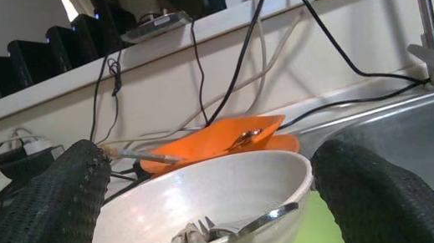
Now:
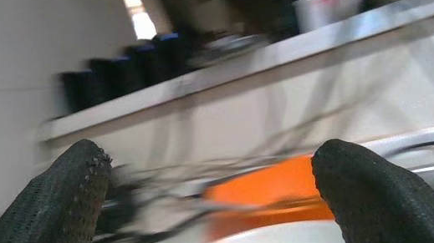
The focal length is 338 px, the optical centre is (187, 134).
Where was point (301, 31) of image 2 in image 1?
[219, 9]
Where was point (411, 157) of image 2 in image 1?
[315, 116]
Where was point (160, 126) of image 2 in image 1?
[94, 105]
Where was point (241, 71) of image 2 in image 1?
[167, 47]
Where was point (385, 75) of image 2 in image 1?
[291, 47]
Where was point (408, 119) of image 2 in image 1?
[311, 85]
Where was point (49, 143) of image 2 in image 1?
out of view
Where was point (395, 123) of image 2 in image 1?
[302, 88]
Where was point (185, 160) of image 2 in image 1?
[120, 136]
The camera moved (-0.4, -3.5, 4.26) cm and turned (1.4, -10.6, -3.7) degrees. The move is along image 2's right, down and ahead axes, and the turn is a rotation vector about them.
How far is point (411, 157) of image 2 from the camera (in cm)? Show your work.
Same point in image 1: (315, 116)
Lens distortion: small
Corrected for the turn = (315, 116) rotated by (-1.4, 10.6, 3.7) degrees = (393, 134)
Disparity in y = 134 - 157 = -23 px
Pixels from centre = 134 - 134 = 0 px
Depth = (focal length × move down - pixels from centre × move ahead) / disparity = (338 × (-3.5) - 0 × 4.26) / (-23) = (-1183 - 0) / (-23) = -1183 / (-23) = 51.4 cm
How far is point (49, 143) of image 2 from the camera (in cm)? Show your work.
Same point in image 1: out of view, so can't triangulate
Depth by eye ≈ 79.7 cm
